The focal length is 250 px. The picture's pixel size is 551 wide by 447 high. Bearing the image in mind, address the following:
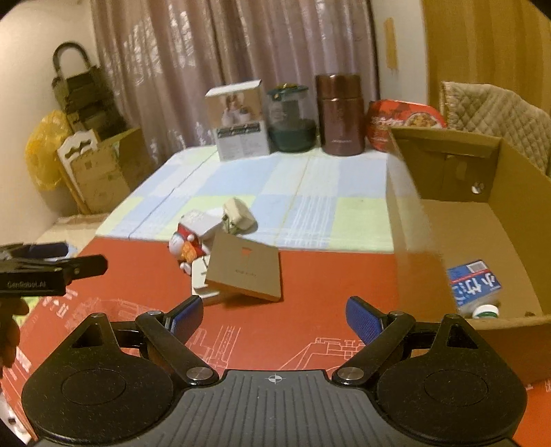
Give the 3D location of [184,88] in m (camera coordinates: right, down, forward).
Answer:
(-0.584, -0.971, 1.392)

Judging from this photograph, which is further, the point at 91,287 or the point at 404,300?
the point at 91,287

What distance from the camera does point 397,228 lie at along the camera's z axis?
0.925 feet

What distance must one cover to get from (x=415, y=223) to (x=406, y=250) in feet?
0.15

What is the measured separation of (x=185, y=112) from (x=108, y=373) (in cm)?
180.2

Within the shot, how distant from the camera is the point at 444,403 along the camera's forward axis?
0.04 meters

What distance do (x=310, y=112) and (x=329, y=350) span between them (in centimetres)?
53.5

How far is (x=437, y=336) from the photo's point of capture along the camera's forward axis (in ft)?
0.22

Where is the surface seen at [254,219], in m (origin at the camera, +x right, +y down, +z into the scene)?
(-0.031, -0.030, 0.400)

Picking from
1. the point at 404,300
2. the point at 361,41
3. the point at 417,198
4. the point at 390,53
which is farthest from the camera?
the point at 361,41

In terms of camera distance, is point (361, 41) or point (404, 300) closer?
point (404, 300)

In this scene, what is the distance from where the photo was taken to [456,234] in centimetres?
31.3

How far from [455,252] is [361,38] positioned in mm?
1336

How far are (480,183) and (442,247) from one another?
0.551 ft

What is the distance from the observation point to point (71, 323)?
0.937 ft

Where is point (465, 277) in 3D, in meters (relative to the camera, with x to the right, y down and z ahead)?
(0.204, 0.042, 0.218)

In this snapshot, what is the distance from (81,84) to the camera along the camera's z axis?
1.22 metres

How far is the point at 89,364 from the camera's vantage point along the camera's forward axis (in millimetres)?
50

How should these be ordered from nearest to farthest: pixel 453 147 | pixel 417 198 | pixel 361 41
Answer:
pixel 417 198, pixel 453 147, pixel 361 41

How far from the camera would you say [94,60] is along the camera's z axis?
4.173ft

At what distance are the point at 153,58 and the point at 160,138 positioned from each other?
60.7 cm

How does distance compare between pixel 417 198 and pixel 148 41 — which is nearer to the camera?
pixel 417 198

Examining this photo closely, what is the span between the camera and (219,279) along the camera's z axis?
0.27 m
